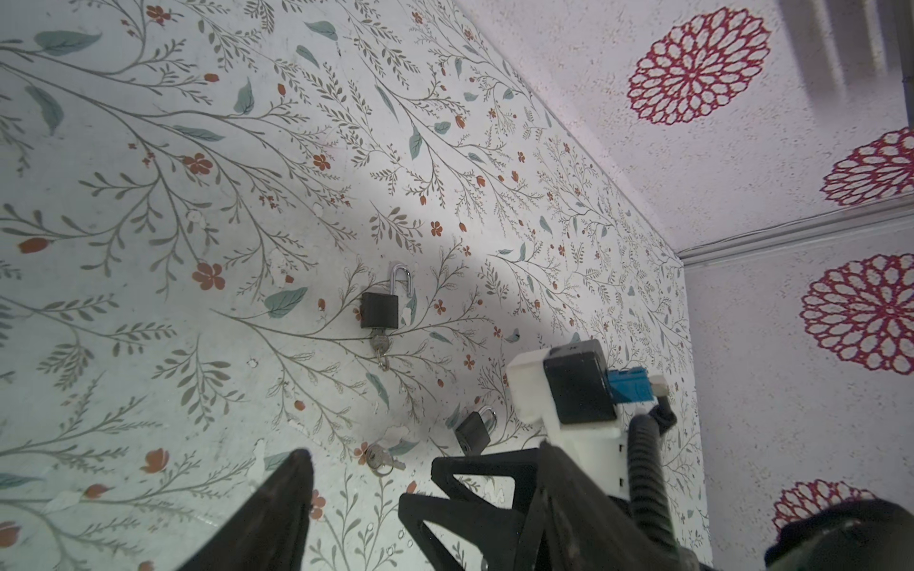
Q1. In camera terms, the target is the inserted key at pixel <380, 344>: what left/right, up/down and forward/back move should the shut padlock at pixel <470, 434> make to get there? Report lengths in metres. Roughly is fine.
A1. 0.08 left, 0.08 up and 0.03 back

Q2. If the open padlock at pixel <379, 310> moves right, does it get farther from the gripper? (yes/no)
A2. no

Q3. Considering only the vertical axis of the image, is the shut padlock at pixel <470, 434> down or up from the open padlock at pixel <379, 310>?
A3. down

